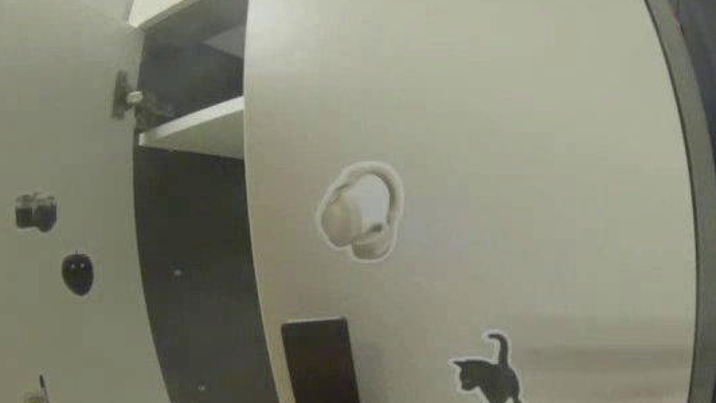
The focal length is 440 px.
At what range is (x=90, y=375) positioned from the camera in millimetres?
325

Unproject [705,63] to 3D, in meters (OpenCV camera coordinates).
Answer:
(0.606, -0.322, 0.558)

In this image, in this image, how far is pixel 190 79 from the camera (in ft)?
1.81

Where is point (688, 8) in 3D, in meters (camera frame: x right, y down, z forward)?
(0.601, -0.466, 0.573)

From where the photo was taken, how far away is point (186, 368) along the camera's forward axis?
1.495 feet

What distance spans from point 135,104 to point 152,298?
25.3 cm

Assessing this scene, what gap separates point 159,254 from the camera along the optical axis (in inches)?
18.27

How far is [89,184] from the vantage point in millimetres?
381

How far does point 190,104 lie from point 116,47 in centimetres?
14.9

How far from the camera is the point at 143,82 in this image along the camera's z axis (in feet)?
1.53

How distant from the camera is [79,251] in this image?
1.171ft

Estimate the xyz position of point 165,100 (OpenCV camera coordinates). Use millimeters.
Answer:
(-249, -153, 503)

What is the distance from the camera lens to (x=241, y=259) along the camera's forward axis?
603 mm

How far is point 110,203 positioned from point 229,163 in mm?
232

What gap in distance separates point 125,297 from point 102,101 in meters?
0.24

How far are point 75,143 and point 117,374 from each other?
0.26m

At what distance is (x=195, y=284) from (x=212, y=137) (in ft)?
0.67

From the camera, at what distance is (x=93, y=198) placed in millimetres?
383
